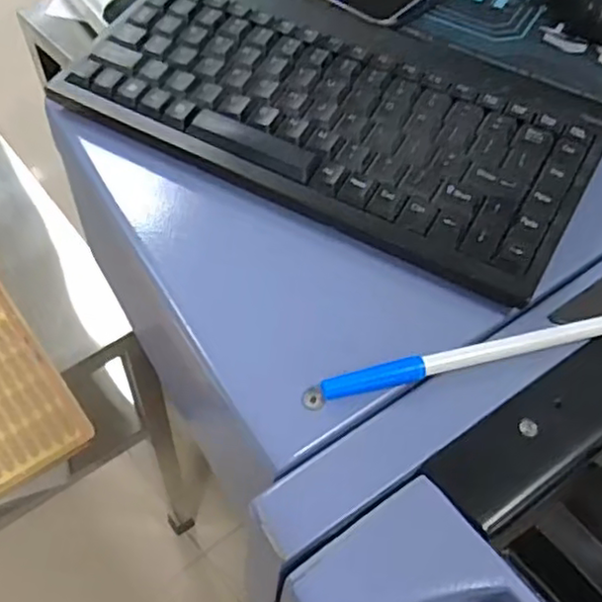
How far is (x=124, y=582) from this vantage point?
113.2 cm

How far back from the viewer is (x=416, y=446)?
297 mm

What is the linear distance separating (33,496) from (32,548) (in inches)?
17.52

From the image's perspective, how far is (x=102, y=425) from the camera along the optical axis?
30.81 inches

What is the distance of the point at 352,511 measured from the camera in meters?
0.276

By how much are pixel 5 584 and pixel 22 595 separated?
0.113 feet

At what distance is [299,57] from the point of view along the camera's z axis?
0.407 m

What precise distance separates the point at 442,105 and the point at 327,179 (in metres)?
0.083

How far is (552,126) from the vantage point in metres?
0.381

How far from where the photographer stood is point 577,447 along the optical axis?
0.986ft

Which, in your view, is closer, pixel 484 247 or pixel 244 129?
pixel 484 247

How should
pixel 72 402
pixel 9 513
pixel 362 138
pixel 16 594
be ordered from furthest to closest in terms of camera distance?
pixel 16 594
pixel 9 513
pixel 72 402
pixel 362 138

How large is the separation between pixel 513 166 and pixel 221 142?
0.508ft

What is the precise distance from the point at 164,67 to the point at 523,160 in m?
0.208

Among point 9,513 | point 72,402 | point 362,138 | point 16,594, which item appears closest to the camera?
point 362,138

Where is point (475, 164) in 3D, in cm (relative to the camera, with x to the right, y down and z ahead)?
(9.1, -7.1, 36.4)

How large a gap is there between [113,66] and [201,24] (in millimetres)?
62

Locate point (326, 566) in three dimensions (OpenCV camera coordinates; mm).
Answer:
(10, 106, 263)

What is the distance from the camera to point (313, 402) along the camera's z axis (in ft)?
0.997

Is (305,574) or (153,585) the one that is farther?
(153,585)

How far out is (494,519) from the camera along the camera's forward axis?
0.921 feet

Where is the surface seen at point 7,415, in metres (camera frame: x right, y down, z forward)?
(-0.264, 0.103, 0.581)
